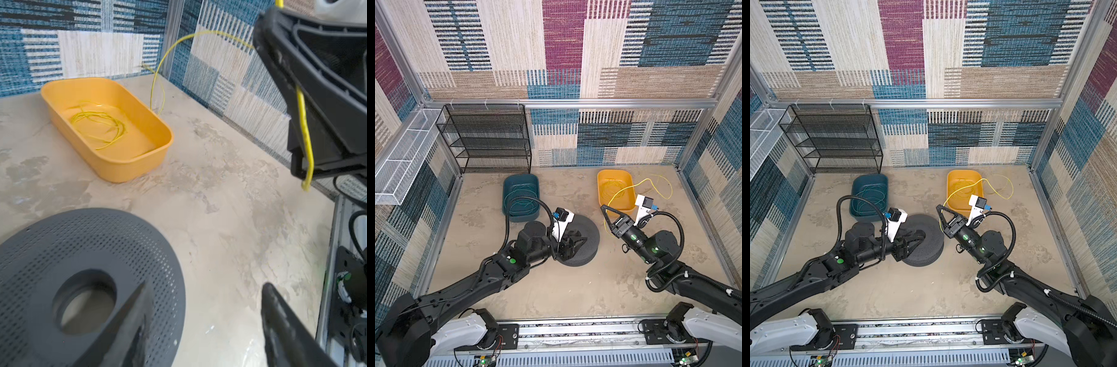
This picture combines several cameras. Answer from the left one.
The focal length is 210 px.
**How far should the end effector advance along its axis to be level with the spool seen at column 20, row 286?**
6.8 centimetres.

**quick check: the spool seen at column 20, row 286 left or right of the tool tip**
Left.

